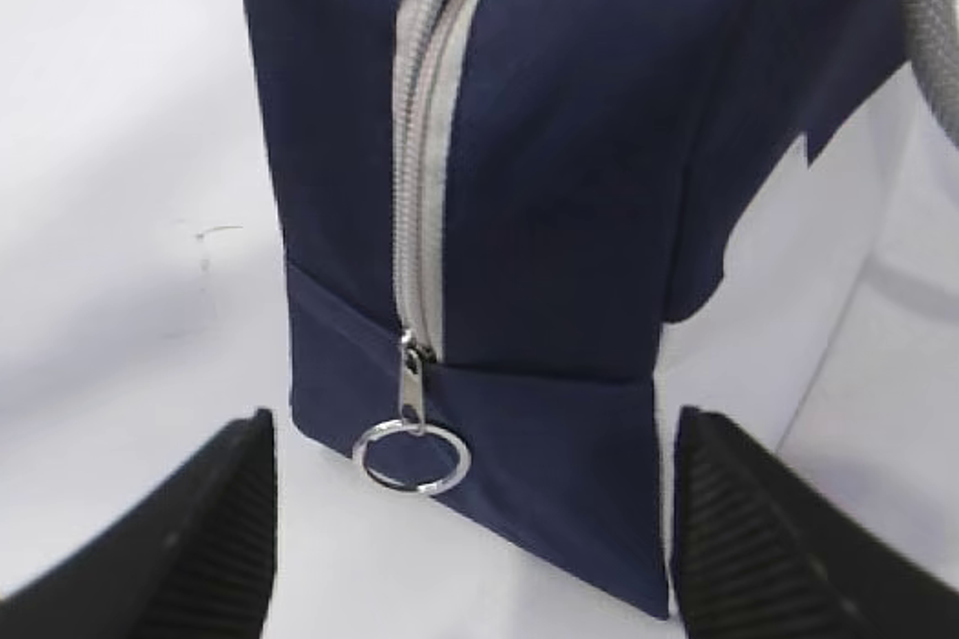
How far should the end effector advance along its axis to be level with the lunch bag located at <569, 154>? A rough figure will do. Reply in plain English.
The lunch bag located at <569, 154>: 6 cm.
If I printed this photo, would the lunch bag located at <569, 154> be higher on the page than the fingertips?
Yes.
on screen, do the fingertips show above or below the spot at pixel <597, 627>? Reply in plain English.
In the image, the fingertips are above the spot at pixel <597, 627>.
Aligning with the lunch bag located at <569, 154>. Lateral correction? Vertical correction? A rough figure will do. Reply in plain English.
Adjust 2 cm right and 3 cm up.
